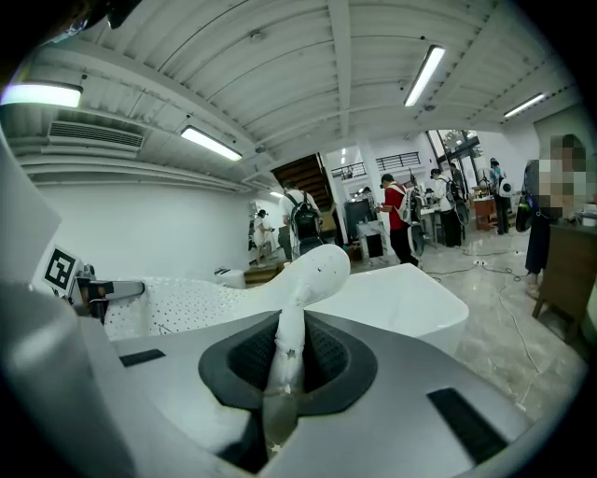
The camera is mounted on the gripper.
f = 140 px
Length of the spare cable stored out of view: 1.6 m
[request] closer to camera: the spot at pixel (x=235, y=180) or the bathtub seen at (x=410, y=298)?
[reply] bathtub seen at (x=410, y=298)
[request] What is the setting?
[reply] It is a large indoor workspace with people standing around.
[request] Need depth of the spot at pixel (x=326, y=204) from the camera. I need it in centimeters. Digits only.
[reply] 460
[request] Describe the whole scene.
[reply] A fisheye view shows a large indoor room with white walls, a white ribbed ceiling and bright strip lights. Several people stand in the background, some wearing backpacks, with tables and cables around them. In front are a grey gripper-like device and a large white container.
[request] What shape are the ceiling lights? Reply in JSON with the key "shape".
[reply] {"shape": "long rectangular strips"}
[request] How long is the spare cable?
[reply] The spare cable is 1.6 m long.
